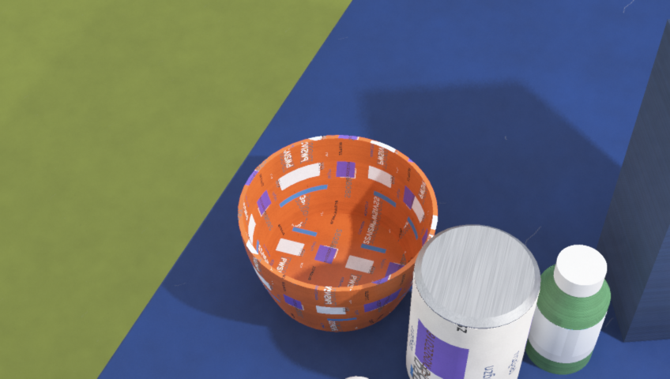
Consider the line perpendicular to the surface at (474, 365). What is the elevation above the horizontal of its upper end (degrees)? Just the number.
0

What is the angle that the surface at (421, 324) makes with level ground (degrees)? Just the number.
90

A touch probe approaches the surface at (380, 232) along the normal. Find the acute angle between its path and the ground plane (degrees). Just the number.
90

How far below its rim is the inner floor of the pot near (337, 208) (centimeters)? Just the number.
6.7

